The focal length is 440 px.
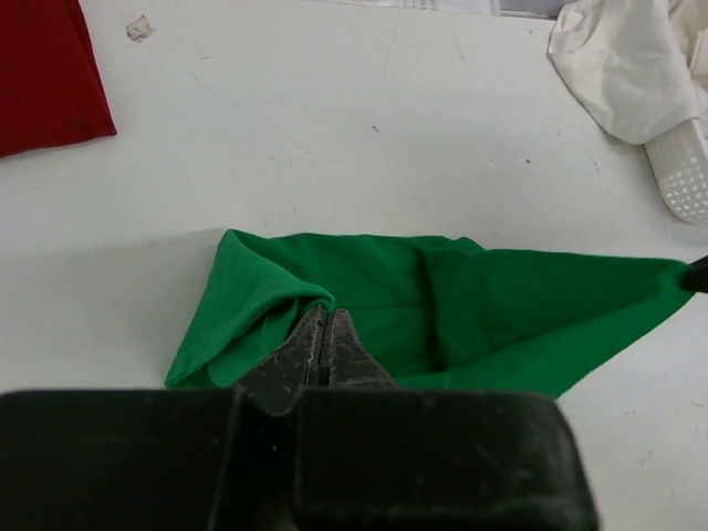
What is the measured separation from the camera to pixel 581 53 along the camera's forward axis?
59.4 cm

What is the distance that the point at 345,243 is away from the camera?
0.435m

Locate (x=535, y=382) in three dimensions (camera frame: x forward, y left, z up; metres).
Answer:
(0.310, -0.137, -0.081)

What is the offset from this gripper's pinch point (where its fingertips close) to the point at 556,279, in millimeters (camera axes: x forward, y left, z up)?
(182, -167, 9)

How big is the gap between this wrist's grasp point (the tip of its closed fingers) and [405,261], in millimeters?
310

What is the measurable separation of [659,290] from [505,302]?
0.363ft

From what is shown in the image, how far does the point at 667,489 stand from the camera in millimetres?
501

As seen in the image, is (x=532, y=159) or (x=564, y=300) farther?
(x=532, y=159)

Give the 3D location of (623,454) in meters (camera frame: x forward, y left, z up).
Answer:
(0.495, -0.320, -0.213)

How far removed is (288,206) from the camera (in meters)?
0.448

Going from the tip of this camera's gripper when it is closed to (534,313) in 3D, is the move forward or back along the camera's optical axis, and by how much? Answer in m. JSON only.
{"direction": "forward", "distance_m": 0.195}

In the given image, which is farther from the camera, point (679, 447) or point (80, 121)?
point (679, 447)

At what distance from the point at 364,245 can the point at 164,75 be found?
268 mm

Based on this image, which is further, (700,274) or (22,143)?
(22,143)

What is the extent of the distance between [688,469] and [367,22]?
665 millimetres

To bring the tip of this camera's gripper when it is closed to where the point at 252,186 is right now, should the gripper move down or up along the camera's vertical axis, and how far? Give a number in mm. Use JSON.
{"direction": "up", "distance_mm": 101}

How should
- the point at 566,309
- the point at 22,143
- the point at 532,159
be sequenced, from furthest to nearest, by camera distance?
the point at 532,159, the point at 22,143, the point at 566,309

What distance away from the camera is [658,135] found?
0.576m

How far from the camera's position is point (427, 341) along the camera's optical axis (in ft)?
1.418

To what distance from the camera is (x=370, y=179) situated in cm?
48.1

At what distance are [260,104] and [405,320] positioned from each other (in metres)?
0.274

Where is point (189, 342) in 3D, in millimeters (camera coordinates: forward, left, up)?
(373, 134, -62)

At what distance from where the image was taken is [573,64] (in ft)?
1.941

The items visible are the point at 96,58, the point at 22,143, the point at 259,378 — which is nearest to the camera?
the point at 259,378

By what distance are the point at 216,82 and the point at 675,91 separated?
55.1 centimetres

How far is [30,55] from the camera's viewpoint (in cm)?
37.7

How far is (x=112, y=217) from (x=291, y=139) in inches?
7.62
